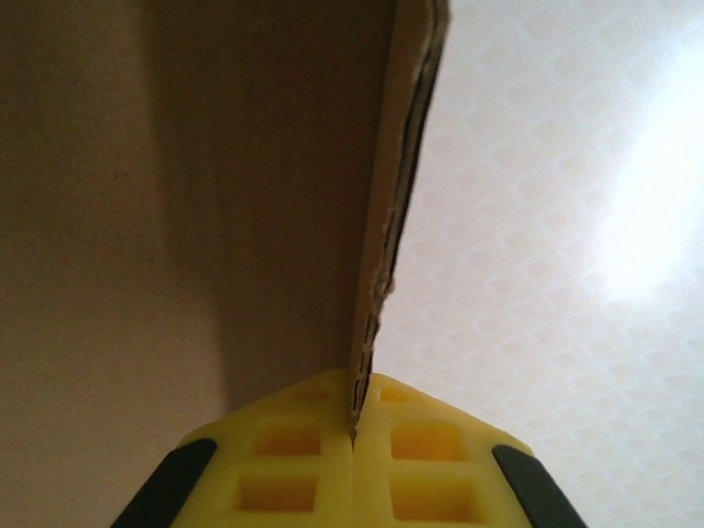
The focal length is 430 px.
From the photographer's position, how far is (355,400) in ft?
0.239

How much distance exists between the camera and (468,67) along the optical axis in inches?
17.27

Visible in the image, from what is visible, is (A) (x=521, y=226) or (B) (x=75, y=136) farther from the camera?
(A) (x=521, y=226)

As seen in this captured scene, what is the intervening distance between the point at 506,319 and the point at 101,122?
1.805ft

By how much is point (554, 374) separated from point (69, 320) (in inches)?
23.89

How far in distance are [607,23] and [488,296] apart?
0.315 m

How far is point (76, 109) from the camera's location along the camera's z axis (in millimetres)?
87

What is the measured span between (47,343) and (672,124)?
21.05 inches

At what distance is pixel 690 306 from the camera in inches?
19.98

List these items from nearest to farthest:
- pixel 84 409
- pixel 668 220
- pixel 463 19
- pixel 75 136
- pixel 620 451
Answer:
pixel 75 136
pixel 84 409
pixel 463 19
pixel 668 220
pixel 620 451

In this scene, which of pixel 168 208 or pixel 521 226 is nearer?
pixel 168 208

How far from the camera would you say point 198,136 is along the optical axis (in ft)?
0.288

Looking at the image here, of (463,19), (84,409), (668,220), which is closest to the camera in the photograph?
(84,409)

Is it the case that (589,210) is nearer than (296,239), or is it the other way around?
(296,239)

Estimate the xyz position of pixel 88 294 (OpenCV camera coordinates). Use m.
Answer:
(-0.071, 0.009, 0.115)

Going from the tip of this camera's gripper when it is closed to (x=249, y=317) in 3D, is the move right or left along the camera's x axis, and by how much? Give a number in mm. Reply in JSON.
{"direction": "left", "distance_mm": 27}

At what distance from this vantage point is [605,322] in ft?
1.767

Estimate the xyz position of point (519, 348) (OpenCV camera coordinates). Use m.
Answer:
(0.228, 0.116, 0.580)

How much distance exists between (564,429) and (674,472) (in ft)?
0.578

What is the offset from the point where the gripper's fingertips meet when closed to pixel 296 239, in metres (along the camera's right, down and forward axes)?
(-0.013, -0.035, 0.003)

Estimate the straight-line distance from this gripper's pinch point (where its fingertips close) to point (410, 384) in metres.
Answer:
0.580

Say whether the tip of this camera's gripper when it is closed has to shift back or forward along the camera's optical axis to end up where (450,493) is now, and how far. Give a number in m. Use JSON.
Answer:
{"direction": "back", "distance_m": 0.034}

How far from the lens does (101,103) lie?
0.282 feet

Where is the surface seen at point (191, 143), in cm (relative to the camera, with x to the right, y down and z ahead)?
(-3.3, -2.5, 8.9)

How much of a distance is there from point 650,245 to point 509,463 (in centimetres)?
53.3

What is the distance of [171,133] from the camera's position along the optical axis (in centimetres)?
8.8

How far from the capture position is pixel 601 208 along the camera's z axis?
47.5cm
